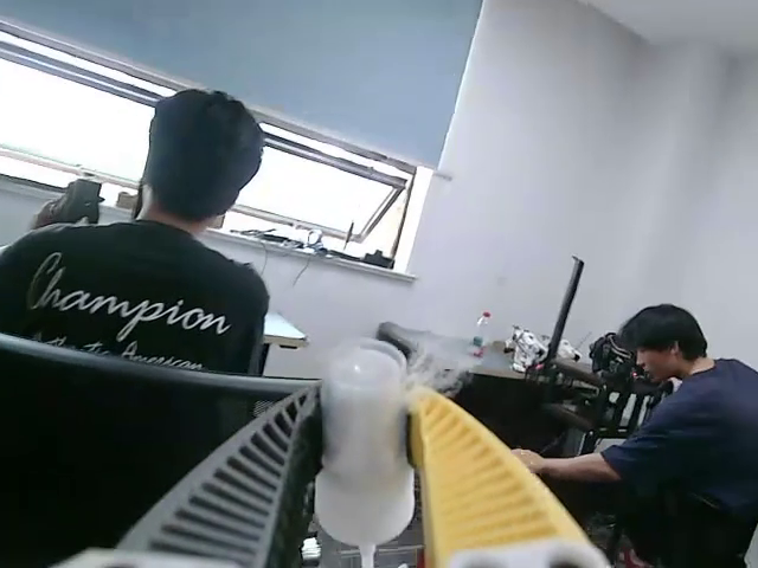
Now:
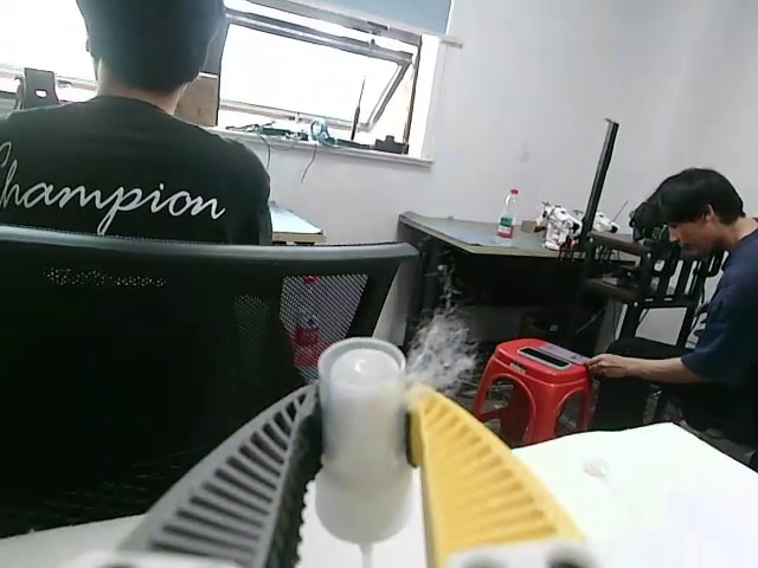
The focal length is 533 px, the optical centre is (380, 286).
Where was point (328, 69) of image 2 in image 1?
[330, 188]
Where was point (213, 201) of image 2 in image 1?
[221, 318]
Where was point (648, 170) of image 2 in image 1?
[612, 305]
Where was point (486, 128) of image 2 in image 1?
[466, 253]
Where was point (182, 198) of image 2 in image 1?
[196, 314]
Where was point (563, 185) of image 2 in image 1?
[533, 310]
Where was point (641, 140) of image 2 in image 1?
[606, 277]
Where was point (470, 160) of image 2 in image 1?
[450, 279]
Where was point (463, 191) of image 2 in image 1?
[441, 306]
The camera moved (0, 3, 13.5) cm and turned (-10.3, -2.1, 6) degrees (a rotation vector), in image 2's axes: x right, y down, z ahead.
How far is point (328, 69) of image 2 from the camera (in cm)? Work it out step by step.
In image 1: (330, 188)
Lens distortion: small
Without the rotation = (330, 188) rotated by (10.3, 2.1, -6) degrees = (332, 90)
Parallax in y = 90 - 69 = 21 px
Pixels from centre = 90 - 286 = -196 px
Depth = (focal length * move down - pixels from centre * move ahead) / parallax = (533 * 3 - (-196) * 13.5) / 21 = (1599 - (-2646)) / 21 = 4245 / 21 = 202.1 cm
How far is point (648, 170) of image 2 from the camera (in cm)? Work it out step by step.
In image 1: (612, 305)
Lens distortion: small
Without the rotation = (612, 305) rotated by (10.3, 2.1, -6) degrees = (635, 182)
Parallax in x = 635 - 648 = -13 px
Pixels from centre = 635 - 380 = 255 px
Depth = (focal length * move right - pixels from centre * move ahead) / parallax = (533 * 0 - 255 * 13.5) / (-13) = (0 - 3442.5) / (-13) = -3442.5 / (-13) = 264.8 cm
